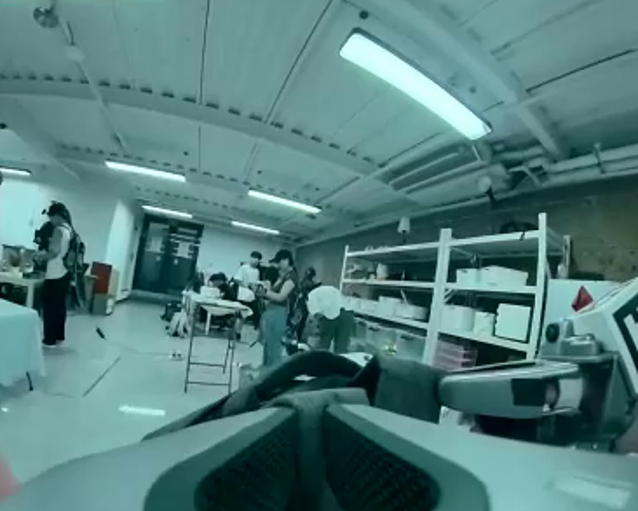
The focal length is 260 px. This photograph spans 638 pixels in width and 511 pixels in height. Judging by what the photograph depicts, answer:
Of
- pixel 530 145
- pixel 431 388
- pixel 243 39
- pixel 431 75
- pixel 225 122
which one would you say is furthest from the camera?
pixel 225 122

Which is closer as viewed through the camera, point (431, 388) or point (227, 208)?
point (431, 388)

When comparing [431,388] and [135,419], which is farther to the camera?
[135,419]

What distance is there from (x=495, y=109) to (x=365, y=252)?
2467 mm

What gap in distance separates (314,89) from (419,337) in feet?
8.667

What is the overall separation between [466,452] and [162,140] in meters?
4.360

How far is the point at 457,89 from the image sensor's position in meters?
1.860

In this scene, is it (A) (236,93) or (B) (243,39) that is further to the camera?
(A) (236,93)

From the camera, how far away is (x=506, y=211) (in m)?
2.671

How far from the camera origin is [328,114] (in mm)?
2603

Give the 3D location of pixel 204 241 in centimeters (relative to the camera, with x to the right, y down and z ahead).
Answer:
(-237.3, -31.6, 521.3)

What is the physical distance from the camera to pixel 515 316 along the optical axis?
69.60 inches

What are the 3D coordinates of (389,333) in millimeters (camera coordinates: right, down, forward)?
(838, 918, 2957)

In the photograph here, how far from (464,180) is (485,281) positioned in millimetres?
1306

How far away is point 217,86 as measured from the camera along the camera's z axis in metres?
2.277

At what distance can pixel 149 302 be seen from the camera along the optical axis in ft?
17.933

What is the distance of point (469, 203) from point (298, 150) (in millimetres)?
2218

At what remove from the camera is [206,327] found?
456.0 centimetres

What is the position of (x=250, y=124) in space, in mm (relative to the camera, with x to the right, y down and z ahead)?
(-755, -1473, 2755)

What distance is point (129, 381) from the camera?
2085mm

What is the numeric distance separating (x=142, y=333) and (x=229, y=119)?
3.589 meters

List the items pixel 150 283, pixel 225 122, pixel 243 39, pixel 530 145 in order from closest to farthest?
pixel 243 39, pixel 530 145, pixel 225 122, pixel 150 283

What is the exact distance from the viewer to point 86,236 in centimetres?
410.0
